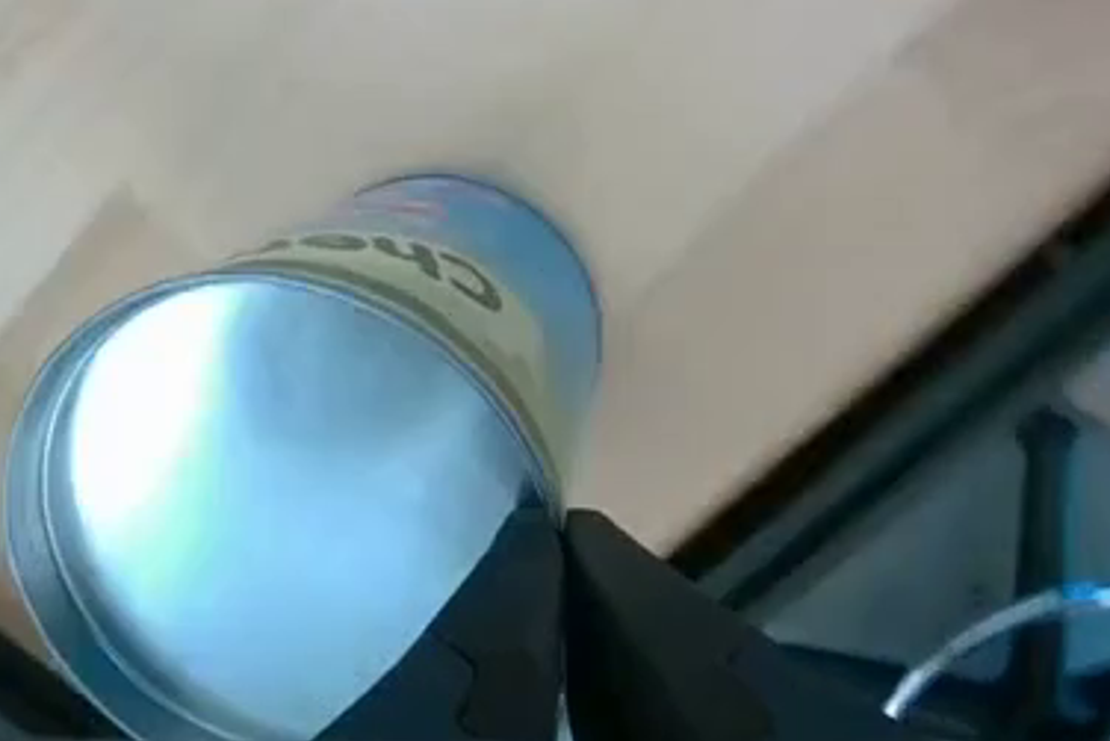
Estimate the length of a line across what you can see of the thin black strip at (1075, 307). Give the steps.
Actual size ≈ 2.3 cm
Edge pixels: (1030, 253), (1102, 339)
Apparent size = √((1102 - 1030)² + (339 - 253)²) = 112 px
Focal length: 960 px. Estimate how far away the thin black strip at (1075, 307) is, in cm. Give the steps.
Distance = focal length × actual size / apparent size = 960 × 2.3 / 112 = 19.7 cm
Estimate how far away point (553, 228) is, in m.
0.20
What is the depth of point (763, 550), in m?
0.21
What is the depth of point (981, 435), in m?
0.20
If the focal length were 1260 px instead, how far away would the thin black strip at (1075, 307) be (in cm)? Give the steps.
Distance = focal length × actual size / apparent size = 1260 × 2.3 / 112 = 25.9 cm
